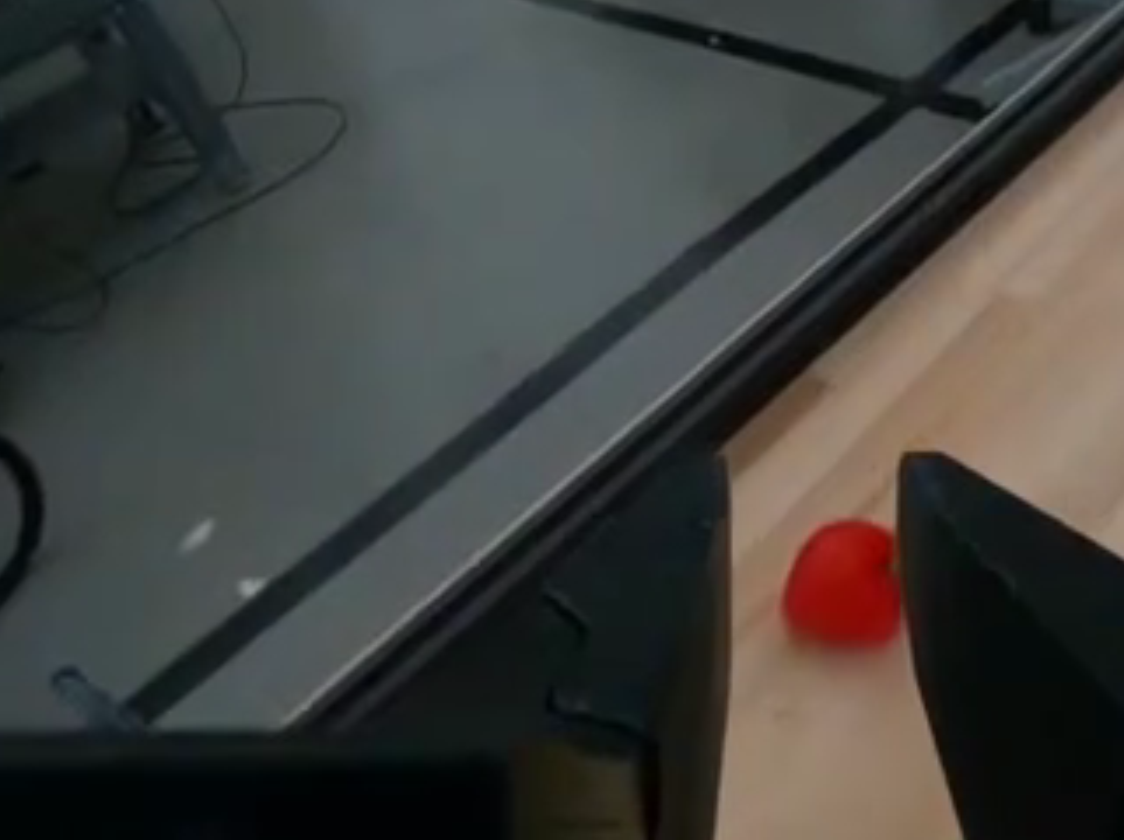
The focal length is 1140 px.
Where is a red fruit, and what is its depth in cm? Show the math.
Pixel: (838, 589)
Opposite edges: (840, 523), (840, 642)
Size in the image = 642 - 523 = 119 px
True size ~ 3.6 cm
Depth = focal length * true size / size in the image = 1140 * 3.6 / 119 = 34.5 cm
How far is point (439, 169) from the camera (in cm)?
248.7
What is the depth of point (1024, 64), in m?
2.253
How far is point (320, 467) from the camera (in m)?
1.814
